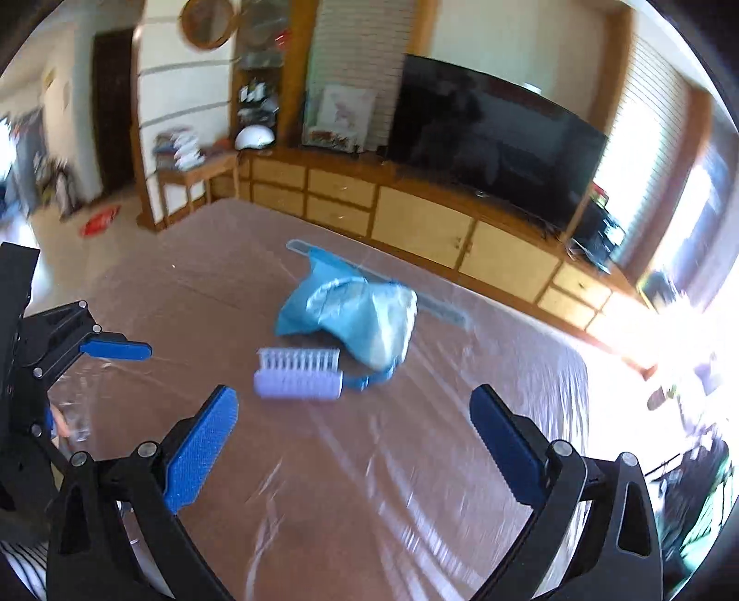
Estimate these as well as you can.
Input: Note to self: check how much farther the bag at column 356, row 319 is from the camera than the purple brush at column 298, row 377.
Output: 3.5 centimetres
Input: Range to the spot at column 287, row 205?
Output: 182.8 centimetres
Input: What's the camera's distance to the long wooden cabinet at column 416, row 217?
Output: 154.9 centimetres
Input: From the camera, how far is the spot at column 422, row 500?
Output: 18.7 centimetres
